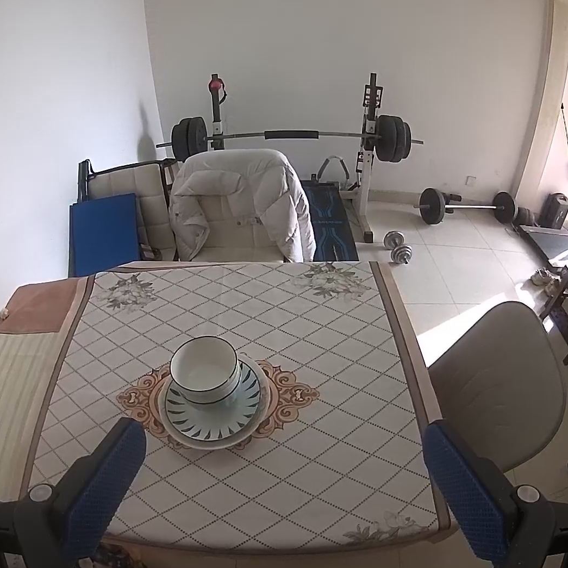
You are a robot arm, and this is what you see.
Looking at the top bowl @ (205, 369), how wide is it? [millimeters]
Maybe 112mm.

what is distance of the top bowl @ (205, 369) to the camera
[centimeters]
It's 54.0cm away.

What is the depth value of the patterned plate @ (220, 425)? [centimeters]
It's about 55.3cm away.

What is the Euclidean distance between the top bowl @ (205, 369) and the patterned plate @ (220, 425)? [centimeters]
Roughly 10.4cm in a straight line.

